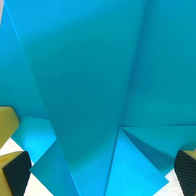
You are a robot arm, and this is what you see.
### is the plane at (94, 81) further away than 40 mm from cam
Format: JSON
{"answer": true}

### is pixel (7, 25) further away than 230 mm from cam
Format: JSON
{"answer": false}

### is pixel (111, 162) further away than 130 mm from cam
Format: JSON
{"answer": false}

